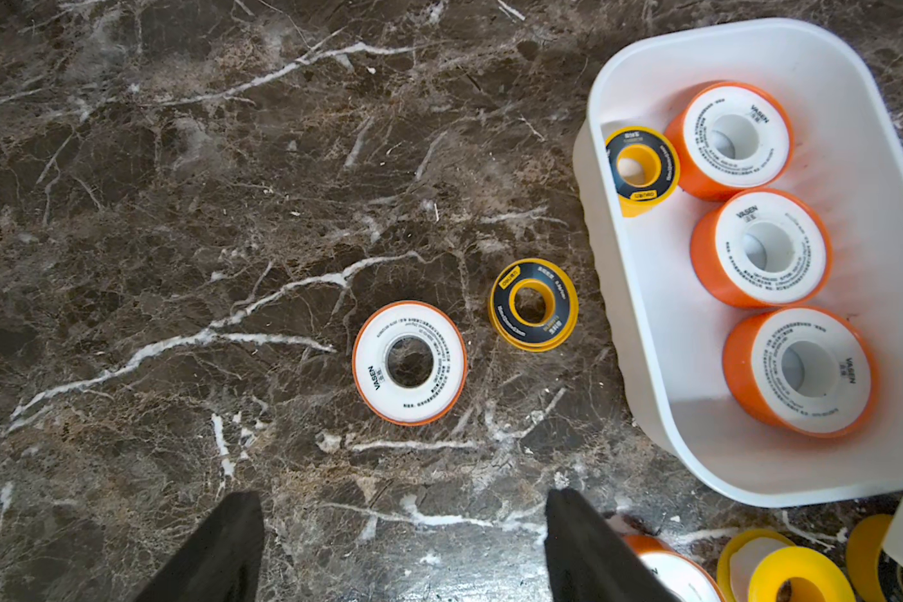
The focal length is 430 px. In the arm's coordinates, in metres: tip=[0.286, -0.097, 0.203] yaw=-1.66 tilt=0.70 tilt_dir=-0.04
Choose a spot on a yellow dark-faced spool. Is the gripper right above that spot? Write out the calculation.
Yellow dark-faced spool: at (532, 305)
Spot straight below the gripper: (413, 423)
Offset right in the image ≈ 0.083 m
Offset up in the image ≈ 0.070 m
Image right, in the arm's axes = (cos(yaw), sin(yaw)) = (cos(-1.66), sin(-1.66)) = (-0.089, -0.996)
Image up, in the arm's axes = (-sin(yaw), cos(yaw)) = (0.996, -0.089)
Move = offset right * image right + offset up * image up = 0.083 * (-0.089, -0.996) + 0.070 * (0.996, -0.089) = (0.062, -0.089) m
Goal = tip + move = (0.286, -0.097) + (0.062, -0.089) = (0.348, -0.186) m
Distance to move = sqrt(0.062^2 + (-0.089)^2) = 0.108 m
Lined up (within 0.02 m)? 0.108 >= 0.02, so no
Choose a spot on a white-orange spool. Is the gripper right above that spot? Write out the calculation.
White-orange spool: at (409, 361)
Spot straight below the gripper: (413, 423)
Offset right in the image ≈ -0.002 m
Offset up in the image ≈ 0.035 m
Image right, in the arm's axes = (cos(yaw), sin(yaw)) = (cos(-1.66), sin(-1.66)) = (-0.089, -0.996)
Image up, in the arm's axes = (-sin(yaw), cos(yaw)) = (0.996, -0.089)
Move = offset right * image right + offset up * image up = -0.002 * (-0.089, -0.996) + 0.035 * (0.996, -0.089) = (0.035, -0.001) m
Goal = tip + move = (0.286, -0.097) + (0.035, -0.001) = (0.321, -0.098) m
Distance to move = sqrt(0.035^2 + (-0.001)^2) = 0.035 m
Lined up (within 0.02 m)? 0.035 >= 0.02, so no
